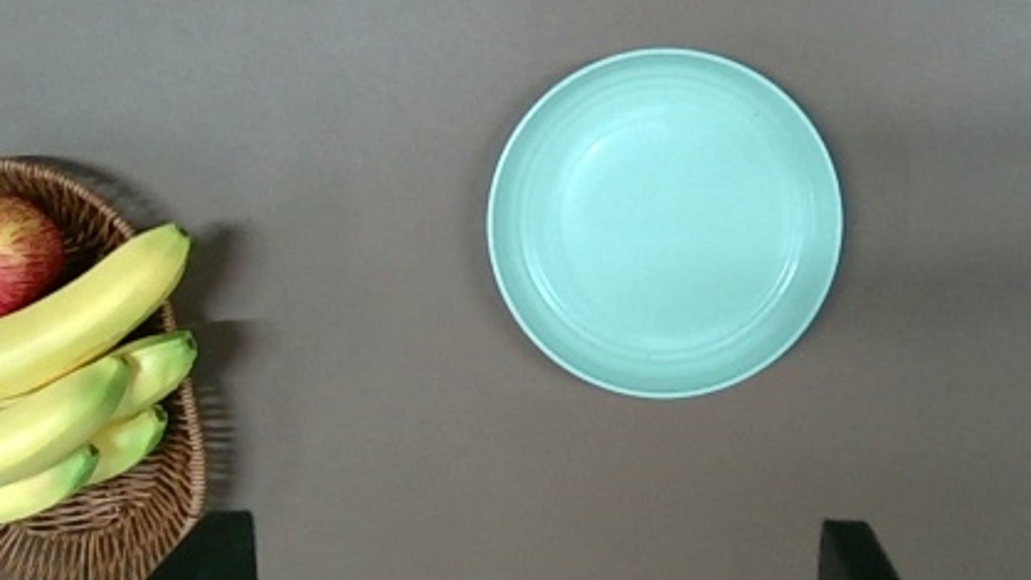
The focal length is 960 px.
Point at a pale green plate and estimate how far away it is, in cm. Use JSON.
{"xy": [667, 213], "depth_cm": 55.6}
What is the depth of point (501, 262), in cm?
54.3
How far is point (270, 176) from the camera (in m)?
0.56
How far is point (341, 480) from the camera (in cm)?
58.7
